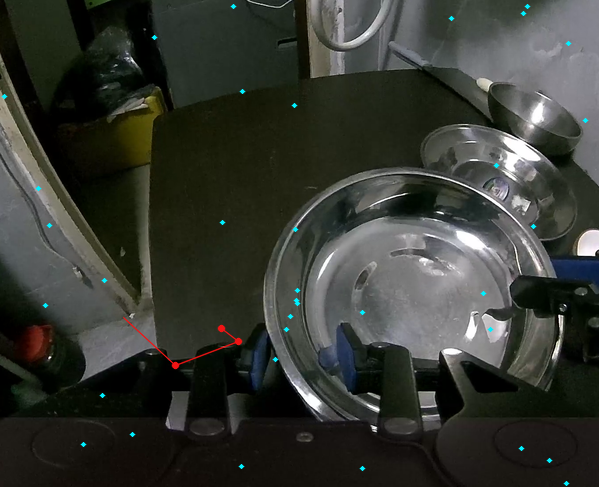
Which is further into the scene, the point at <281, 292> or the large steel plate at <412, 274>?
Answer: large steel plate at <412, 274>
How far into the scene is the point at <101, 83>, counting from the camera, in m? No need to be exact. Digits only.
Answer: 1.20
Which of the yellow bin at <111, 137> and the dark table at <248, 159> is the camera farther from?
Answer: yellow bin
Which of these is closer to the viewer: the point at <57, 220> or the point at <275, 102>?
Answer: point at <275, 102>
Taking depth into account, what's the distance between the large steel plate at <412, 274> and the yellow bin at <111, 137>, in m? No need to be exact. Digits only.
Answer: 1.65
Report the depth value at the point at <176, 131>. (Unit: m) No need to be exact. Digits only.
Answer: 0.37
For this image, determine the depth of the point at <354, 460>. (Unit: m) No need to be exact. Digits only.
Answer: 0.05
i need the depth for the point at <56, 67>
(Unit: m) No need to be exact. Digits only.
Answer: 1.18
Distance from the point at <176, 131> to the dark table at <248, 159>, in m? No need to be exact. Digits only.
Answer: 0.12
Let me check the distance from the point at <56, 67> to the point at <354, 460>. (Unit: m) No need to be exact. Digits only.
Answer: 1.95
